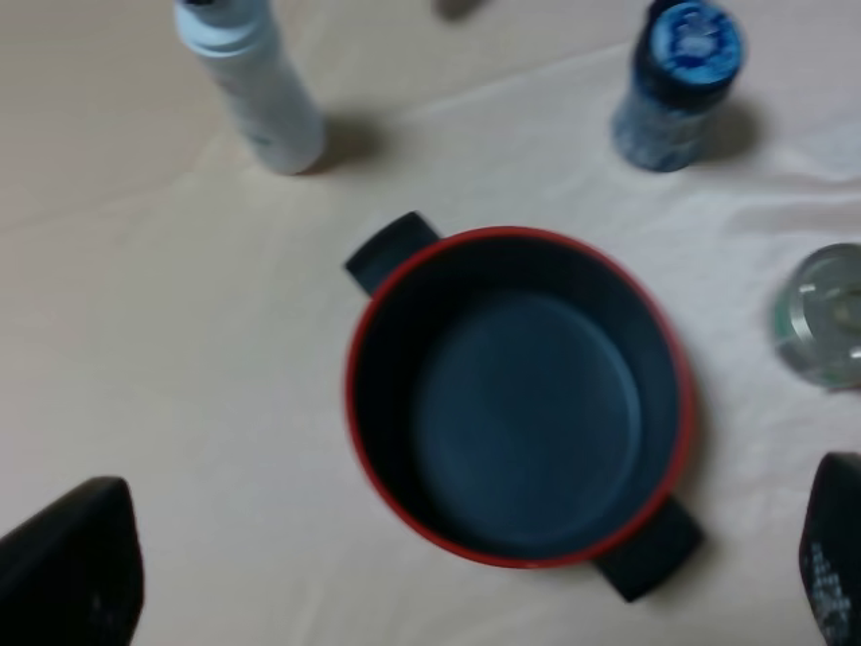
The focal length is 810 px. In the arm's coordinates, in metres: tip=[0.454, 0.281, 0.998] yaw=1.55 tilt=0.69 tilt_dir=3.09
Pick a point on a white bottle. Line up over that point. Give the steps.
White bottle: pixel (232, 34)
Where the gripper would land: (436, 550)
Error right in the image ≈ -0.080 m
Error up in the image ≈ 0.198 m
Image right, in the arm's axes = (cos(yaw), sin(yaw)) = (cos(1.55), sin(1.55)) = (0.021, 1.000)
Image up, in the arm's axes = (-sin(yaw), cos(yaw)) = (-1.000, 0.021)
Move = error right * image right + error up * image up = -0.080 * (0.021, 1.000) + 0.198 * (-1.000, 0.021) = (-0.200, -0.076) m
New position = tip + move = (0.454, 0.281) + (-0.200, -0.076) = (0.254, 0.205) m
Distance to move = sqrt((-0.200)^2 + (-0.076)^2) = 0.214 m
Lined up to begin with (within 0.02 m)? 0.214 >= 0.02, so no
